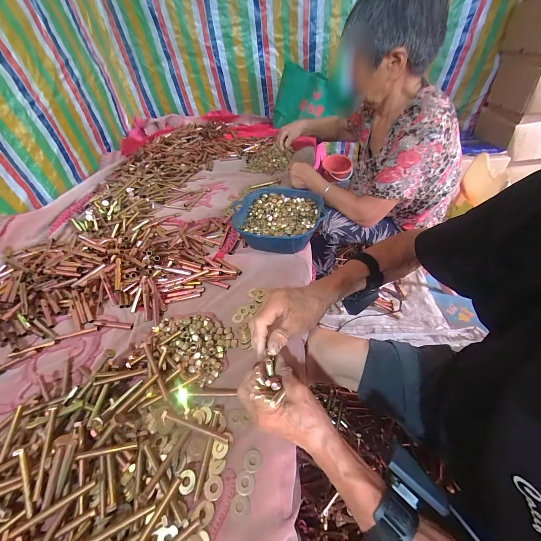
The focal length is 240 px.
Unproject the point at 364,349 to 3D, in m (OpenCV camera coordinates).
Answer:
(0.201, 0.169, 0.524)

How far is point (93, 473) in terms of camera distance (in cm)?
33.3

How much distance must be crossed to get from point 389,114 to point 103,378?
0.934m

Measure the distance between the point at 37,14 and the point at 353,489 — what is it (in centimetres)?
149.1

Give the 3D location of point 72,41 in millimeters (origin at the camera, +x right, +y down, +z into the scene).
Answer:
(-758, -876, 934)

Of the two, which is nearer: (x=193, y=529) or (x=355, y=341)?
(x=193, y=529)

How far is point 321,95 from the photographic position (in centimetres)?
110.8

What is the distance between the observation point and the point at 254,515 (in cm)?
30.1

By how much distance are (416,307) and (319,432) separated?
0.891 metres

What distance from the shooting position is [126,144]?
1.219 meters

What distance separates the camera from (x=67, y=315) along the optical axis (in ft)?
1.749

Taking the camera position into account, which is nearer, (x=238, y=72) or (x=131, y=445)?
(x=131, y=445)

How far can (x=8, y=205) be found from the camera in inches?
31.25

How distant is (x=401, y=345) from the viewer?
1.737ft

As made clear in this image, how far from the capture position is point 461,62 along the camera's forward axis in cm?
110.7

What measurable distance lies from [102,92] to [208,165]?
1.943 ft

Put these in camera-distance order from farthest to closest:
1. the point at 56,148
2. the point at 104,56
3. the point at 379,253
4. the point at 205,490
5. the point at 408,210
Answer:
the point at 104,56 → the point at 56,148 → the point at 408,210 → the point at 379,253 → the point at 205,490

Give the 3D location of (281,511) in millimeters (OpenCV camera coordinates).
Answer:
(13, 299, 304)

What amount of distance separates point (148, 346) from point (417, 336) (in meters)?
0.915

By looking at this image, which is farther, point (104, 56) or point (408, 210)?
point (104, 56)

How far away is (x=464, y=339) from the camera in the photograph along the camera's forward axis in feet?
2.927

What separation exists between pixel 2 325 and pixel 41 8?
1.056 metres

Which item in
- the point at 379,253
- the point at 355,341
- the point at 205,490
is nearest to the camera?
the point at 205,490
